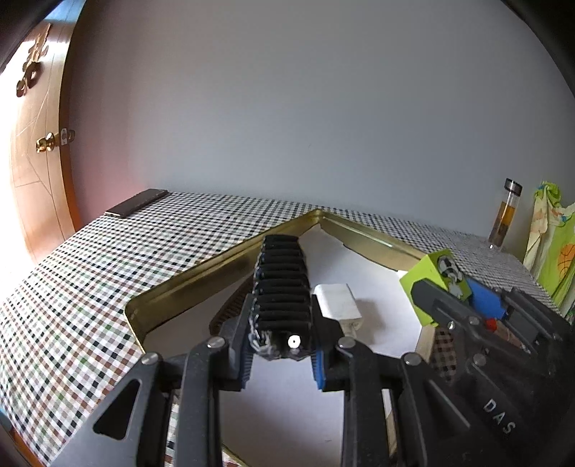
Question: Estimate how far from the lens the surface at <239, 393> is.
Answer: 12.4 centimeters.

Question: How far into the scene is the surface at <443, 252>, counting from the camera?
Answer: 11.2 centimeters.

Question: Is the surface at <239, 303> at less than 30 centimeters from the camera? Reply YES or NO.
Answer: YES.

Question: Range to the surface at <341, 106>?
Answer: 37.4 centimeters.

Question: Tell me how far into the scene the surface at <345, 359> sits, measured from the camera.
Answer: 6.9 centimeters.

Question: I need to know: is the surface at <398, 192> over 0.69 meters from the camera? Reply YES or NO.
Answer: NO.

